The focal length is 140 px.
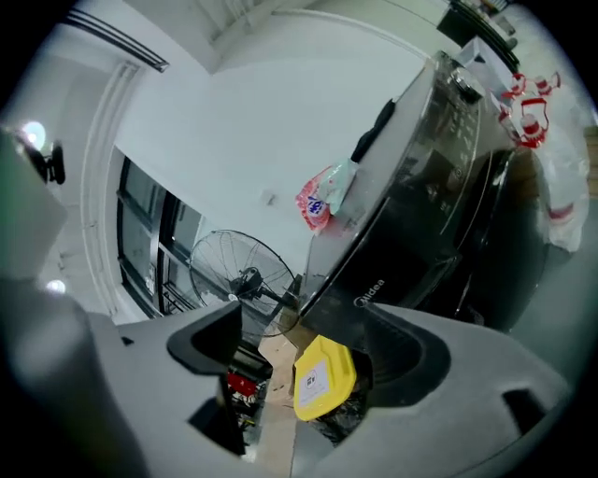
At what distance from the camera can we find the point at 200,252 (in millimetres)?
1479

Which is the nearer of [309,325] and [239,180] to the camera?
[309,325]

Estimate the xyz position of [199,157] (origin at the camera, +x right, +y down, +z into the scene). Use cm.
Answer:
(-84.6, -66.0, 94.4)

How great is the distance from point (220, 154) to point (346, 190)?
105.1 cm

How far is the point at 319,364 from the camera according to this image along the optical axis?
0.481m

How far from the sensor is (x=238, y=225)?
1.032m

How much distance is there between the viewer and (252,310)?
150.5cm

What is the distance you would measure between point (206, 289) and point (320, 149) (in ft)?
6.639

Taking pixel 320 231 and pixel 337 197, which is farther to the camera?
pixel 320 231

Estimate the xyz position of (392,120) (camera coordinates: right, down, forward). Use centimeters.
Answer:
(23.3, -29.0, 25.7)

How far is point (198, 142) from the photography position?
91.5 centimetres

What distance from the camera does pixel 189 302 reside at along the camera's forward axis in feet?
5.687

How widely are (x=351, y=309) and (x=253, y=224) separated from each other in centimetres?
96.2

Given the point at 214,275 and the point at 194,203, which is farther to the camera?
the point at 214,275

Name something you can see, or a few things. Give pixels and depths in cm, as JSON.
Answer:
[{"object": "machine", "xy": [421, 216], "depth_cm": 13.0}]

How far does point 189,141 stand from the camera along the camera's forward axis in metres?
0.919

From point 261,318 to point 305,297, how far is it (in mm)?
1645

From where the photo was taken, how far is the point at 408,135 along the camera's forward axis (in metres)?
0.132
